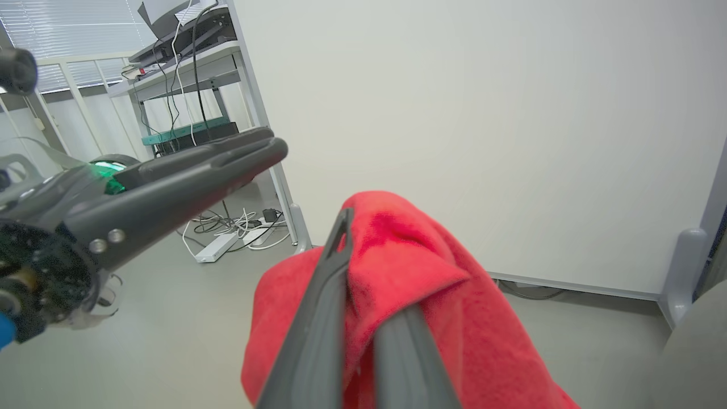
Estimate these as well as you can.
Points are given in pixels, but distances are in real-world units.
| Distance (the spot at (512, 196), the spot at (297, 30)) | 62.7 centimeters |
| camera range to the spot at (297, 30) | 65.5 centimeters |
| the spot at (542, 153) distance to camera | 53.4 centimeters |
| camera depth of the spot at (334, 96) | 68.8 centimeters |
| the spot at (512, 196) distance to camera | 59.8 centimeters |
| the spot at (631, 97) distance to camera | 43.4 centimeters |
